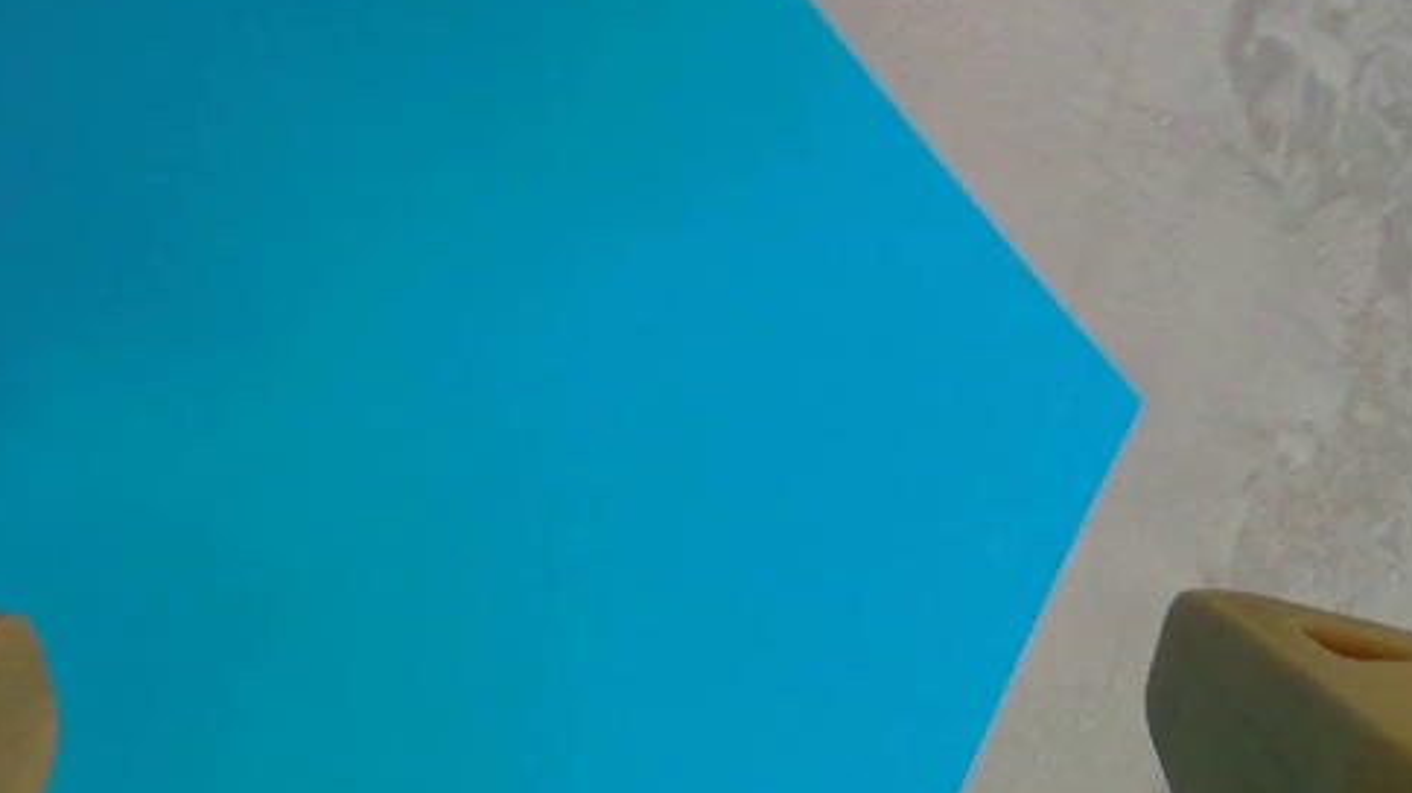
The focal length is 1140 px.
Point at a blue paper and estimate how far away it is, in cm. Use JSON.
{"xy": [360, 272], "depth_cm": 14.2}
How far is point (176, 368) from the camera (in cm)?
13.1
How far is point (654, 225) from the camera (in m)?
0.164
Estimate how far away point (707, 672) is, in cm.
16.8
